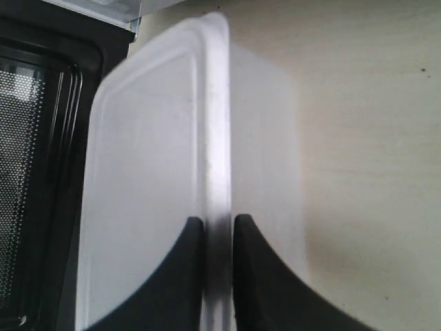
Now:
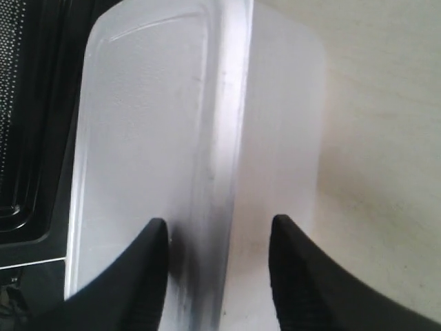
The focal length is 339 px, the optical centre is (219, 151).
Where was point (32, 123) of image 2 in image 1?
[38, 231]
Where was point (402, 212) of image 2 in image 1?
[331, 252]
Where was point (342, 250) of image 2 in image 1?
hidden
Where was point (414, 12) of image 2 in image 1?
[309, 105]
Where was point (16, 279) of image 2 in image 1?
out of view
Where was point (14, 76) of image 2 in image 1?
[25, 192]
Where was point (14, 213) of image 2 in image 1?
[21, 323]
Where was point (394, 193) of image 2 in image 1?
[323, 238]
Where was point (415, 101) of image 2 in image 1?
[322, 165]
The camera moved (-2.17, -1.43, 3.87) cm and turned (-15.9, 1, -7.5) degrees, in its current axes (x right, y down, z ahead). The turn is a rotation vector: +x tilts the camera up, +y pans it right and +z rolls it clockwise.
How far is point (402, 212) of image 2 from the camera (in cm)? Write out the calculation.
Match in image 1: (331, 252)
Lens distortion: small
With the camera's turn undone = (331, 252) rotated by (15.9, -1, 7.5) degrees = (312, 168)
Disparity in x = 312 - 402 = -90 px
Pixels from centre = 312 - 219 = 93 px
Depth = (focal length × move right - pixels from centre × move ahead) / disparity = (339 × (-2.17) - 93 × 3.87) / (-90) = (-735.63 - 359.91) / (-90) = -1095.54 / (-90) = 12.2 cm
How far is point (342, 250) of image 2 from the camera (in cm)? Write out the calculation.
Match in image 1: hidden, so can't triangulate
Depth ≈ 14.1 cm
